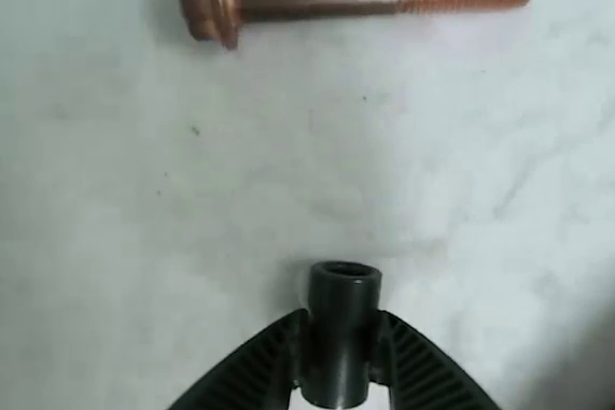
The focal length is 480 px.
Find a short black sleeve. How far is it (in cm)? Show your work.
Pixel: (343, 344)
Edges: (328, 408), (351, 262)
Apparent size = √((351 − 328)² + (408 − 262)²) = 148 px
Actual size ≈ 3.9 cm
Distance = focal length × actual size ÷ apparent size = 480 × 3.9 ÷ 148 = 12.6 cm
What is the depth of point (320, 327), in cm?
12.2
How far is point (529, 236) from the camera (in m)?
0.146
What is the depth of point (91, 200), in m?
0.135
